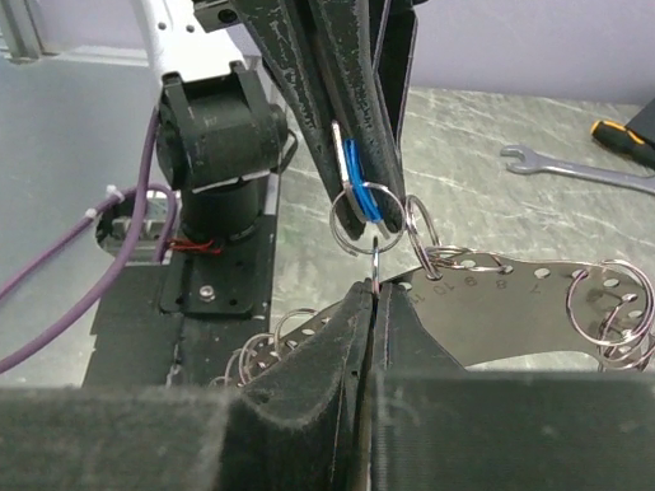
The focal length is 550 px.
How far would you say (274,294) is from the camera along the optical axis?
465mm

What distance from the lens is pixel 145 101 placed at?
629 mm

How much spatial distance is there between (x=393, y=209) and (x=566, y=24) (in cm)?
65.2

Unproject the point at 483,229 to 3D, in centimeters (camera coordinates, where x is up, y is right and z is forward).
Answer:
(1.6, 15.4, 52.9)

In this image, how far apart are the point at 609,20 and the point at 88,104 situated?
626 mm

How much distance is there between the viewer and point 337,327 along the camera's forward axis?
0.109 metres

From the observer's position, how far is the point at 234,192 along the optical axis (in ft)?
1.469

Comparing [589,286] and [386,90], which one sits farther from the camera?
[386,90]

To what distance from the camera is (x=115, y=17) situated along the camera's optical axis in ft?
2.176

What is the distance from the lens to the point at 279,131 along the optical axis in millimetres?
415

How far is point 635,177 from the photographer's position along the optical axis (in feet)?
1.940

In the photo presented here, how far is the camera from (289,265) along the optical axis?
1.599ft

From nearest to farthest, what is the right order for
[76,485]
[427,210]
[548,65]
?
[76,485] → [427,210] → [548,65]

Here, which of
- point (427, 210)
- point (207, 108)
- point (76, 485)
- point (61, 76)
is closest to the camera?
point (76, 485)

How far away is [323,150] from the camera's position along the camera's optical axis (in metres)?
0.136

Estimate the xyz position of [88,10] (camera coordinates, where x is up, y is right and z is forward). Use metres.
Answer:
(0.268, -0.270, 0.659)

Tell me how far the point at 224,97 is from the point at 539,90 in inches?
19.82

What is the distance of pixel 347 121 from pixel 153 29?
1.025 ft

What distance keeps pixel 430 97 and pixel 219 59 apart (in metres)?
0.356

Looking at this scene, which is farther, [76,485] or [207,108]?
[207,108]

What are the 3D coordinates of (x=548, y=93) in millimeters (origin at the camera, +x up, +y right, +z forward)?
(212, 308, 729)

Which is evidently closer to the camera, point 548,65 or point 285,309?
point 285,309

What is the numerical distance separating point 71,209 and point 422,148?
35.2 centimetres
